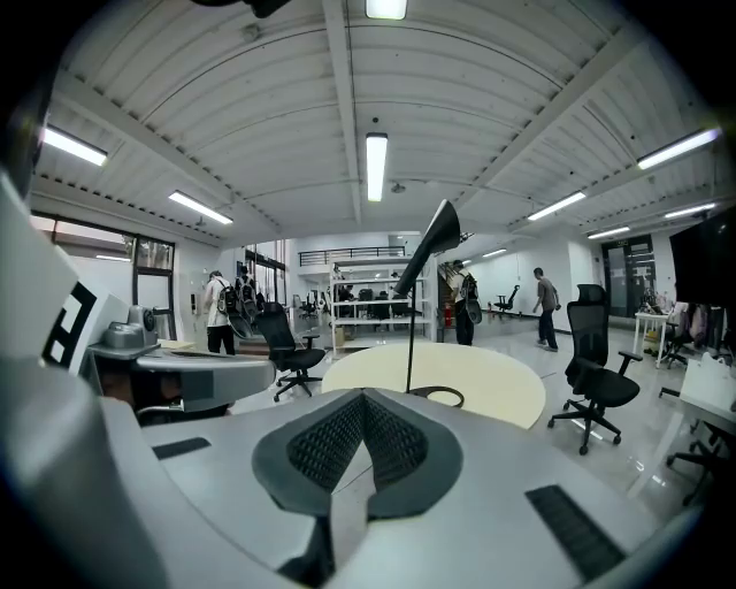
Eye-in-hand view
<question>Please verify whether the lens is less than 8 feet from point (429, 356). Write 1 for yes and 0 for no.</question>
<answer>1</answer>
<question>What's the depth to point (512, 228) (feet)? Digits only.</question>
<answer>11.7</answer>
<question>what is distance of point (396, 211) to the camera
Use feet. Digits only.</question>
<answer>11.4</answer>
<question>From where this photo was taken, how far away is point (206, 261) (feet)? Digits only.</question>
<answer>11.5</answer>
